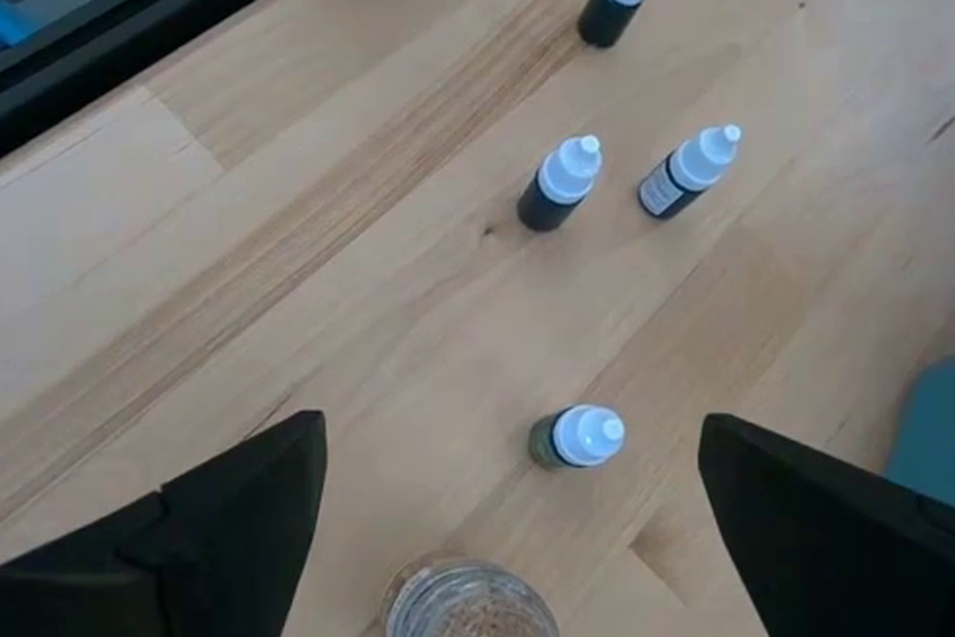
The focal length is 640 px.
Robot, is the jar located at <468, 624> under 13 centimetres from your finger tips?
Yes
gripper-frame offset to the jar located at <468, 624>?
0.9 centimetres left; 5.6 centimetres down; 1.5 centimetres forward
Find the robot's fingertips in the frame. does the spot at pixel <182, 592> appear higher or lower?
Lower
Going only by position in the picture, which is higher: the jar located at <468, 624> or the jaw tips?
The jaw tips
